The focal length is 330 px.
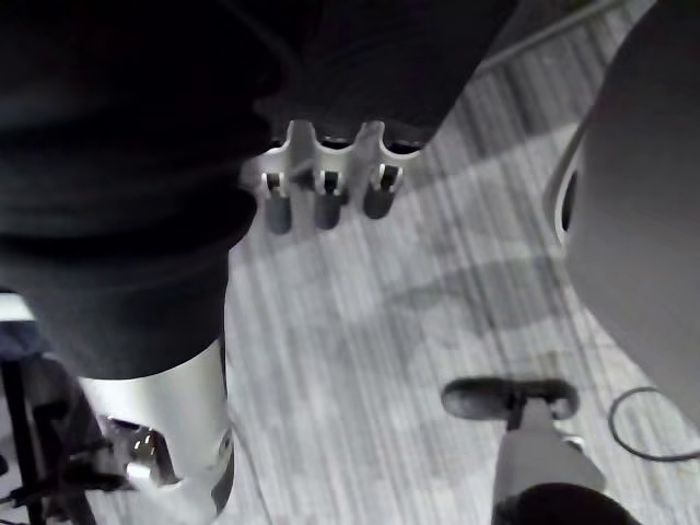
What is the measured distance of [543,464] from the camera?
343 mm

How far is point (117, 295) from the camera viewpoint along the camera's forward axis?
58mm

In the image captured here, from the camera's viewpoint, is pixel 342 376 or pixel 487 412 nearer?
pixel 487 412

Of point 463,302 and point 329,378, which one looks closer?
point 463,302

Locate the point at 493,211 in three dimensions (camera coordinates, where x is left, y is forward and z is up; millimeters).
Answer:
(-261, 567, 106)

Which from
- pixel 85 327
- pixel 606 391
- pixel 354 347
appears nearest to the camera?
pixel 85 327

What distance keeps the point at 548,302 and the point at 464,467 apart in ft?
1.029

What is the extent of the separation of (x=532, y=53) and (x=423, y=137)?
2.101 feet

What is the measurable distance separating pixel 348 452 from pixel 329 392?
12.2cm

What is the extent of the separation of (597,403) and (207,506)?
581 millimetres

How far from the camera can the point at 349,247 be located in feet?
2.212

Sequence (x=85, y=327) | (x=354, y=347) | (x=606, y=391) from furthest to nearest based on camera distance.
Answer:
1. (x=354, y=347)
2. (x=606, y=391)
3. (x=85, y=327)

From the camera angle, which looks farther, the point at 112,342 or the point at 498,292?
the point at 498,292

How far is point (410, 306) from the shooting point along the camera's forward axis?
0.617 m

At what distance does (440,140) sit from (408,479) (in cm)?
62.6

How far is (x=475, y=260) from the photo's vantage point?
57.5cm

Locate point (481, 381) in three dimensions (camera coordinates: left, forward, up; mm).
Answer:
(-239, 562, -184)

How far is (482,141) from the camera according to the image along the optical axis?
574mm

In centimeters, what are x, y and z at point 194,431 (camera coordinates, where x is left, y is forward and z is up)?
(2.8, 6.2, -3.0)

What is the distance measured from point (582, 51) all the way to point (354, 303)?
560mm

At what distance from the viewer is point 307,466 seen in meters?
0.705

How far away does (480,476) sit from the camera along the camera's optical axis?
0.553 meters

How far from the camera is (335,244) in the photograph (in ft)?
2.251
